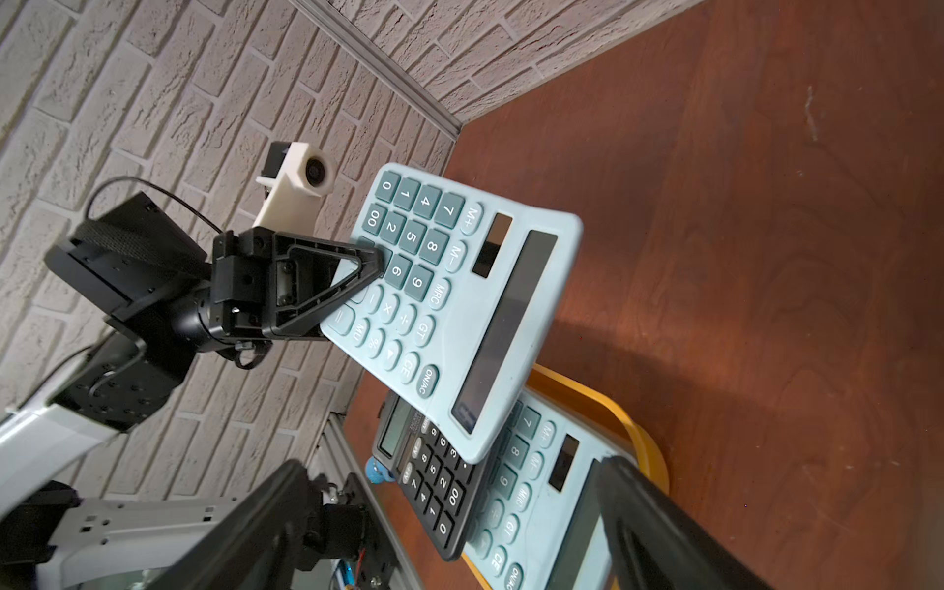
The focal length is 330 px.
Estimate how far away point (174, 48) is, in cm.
56.1
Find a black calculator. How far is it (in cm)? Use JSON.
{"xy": [440, 484], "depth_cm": 25.2}
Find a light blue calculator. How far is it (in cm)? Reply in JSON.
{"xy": [536, 545], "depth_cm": 20.9}
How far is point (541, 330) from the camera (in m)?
0.152
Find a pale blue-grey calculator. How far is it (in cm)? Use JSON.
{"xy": [447, 324], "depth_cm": 18.2}
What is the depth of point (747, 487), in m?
0.211
